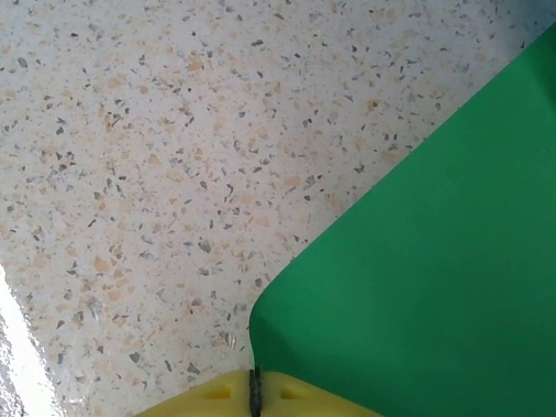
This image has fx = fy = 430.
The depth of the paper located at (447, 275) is 13 centimetres.
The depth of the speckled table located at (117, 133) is 14 centimetres.
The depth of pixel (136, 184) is 14 centimetres.
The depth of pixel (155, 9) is 16 centimetres.
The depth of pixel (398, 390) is 12 centimetres.
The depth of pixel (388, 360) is 13 centimetres.
